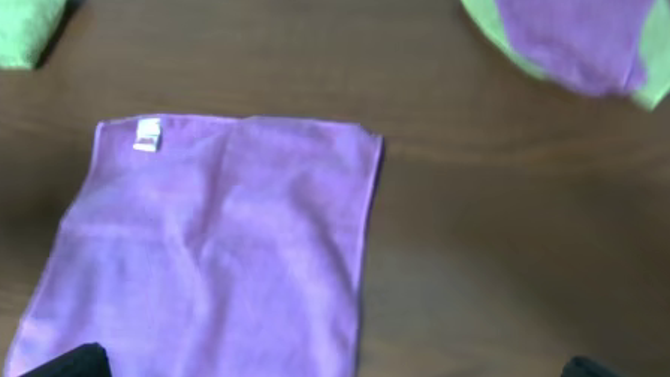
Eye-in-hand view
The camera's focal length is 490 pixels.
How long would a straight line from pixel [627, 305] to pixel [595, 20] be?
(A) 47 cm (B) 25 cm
(B)
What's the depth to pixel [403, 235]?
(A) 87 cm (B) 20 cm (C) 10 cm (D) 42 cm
(D)
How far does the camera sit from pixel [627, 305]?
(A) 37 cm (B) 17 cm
(A)
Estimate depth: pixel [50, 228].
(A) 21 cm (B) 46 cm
(B)
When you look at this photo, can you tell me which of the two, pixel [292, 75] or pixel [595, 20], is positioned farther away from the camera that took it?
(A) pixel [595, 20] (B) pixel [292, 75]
(B)
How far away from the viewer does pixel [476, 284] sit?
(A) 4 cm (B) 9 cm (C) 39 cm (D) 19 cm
(C)
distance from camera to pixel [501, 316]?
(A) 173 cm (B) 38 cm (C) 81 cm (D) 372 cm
(B)
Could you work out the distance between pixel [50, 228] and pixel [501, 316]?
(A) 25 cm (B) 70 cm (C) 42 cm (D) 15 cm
(C)
